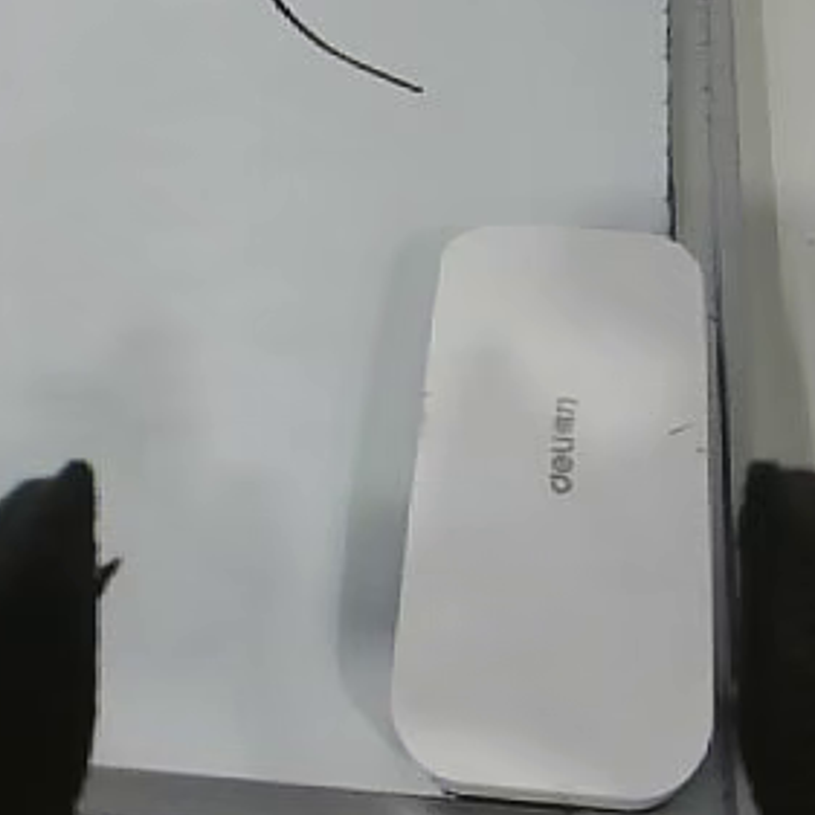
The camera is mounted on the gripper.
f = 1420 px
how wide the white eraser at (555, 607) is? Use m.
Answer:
0.053 m
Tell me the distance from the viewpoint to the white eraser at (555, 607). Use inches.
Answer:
9.4 in
